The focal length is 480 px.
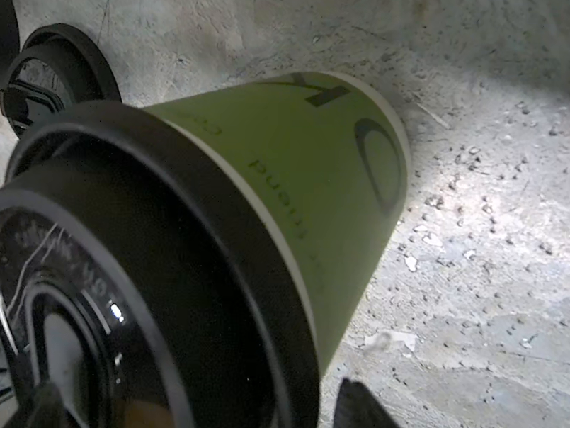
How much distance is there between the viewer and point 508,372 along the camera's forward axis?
0.190m

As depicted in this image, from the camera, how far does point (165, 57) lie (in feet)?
0.692

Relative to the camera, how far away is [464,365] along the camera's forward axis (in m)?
0.198

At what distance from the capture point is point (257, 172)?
0.092m

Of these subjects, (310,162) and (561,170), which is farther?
(561,170)

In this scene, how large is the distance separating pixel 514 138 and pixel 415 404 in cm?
11.1

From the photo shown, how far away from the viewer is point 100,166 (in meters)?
0.083

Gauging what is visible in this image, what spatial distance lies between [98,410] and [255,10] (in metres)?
0.142

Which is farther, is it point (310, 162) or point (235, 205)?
point (310, 162)

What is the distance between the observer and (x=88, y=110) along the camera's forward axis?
0.283ft

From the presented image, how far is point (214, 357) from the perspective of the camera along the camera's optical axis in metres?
0.077

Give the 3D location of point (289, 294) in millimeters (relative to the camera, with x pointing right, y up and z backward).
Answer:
(0, -11, -81)

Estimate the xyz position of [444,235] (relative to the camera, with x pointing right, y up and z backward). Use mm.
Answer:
(52, -5, -180)

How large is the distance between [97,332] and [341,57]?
12.5 cm

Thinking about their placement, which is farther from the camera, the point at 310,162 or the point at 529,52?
the point at 529,52

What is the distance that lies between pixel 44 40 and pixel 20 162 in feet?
0.626

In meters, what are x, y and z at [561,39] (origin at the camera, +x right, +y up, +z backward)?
(0.073, 0.045, -0.140)

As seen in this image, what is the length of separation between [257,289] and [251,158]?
27 mm

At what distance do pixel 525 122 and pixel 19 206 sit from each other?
14.0 cm

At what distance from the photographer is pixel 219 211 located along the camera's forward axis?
7.8cm

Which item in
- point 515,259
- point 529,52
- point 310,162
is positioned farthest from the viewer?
point 515,259

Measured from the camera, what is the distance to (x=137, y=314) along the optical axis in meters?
0.074

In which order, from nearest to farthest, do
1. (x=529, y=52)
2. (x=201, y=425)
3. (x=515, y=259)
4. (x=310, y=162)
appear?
(x=201, y=425)
(x=310, y=162)
(x=529, y=52)
(x=515, y=259)
